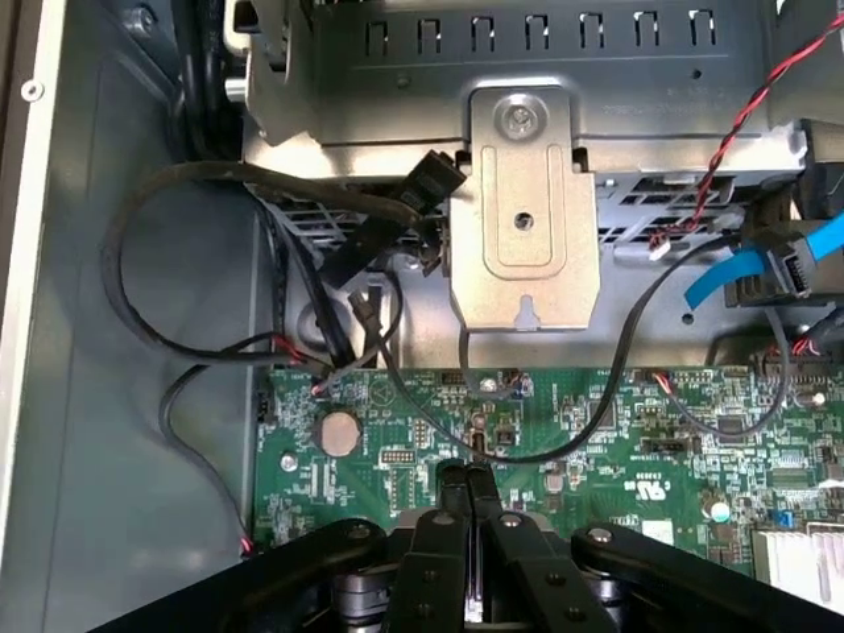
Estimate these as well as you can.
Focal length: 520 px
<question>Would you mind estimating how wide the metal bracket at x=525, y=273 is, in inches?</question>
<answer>roughly 1.9 inches</answer>
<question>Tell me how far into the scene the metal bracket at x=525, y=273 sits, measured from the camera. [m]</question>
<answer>It's about 0.169 meters away.</answer>
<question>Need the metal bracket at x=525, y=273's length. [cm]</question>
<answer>Maybe 8.2 centimeters.</answer>
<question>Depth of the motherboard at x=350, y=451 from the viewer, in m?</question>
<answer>0.242 meters.</answer>
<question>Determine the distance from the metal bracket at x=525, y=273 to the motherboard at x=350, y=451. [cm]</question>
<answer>Approximately 12.5 centimeters.</answer>
